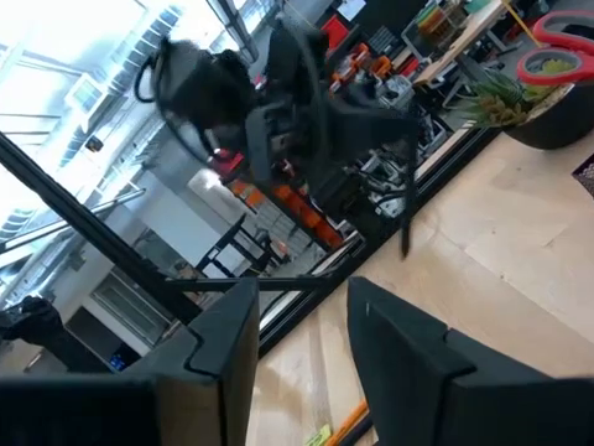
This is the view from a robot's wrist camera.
- left or right from the jaws to the red-handled scissors at 590,43: Right
- TCP to the red-handled scissors at 590,43 along tool axis: 26.3 cm
- fingers-to-red-handled scissors at 590,43 vertical offset, tool frame: Up by 8.0 cm
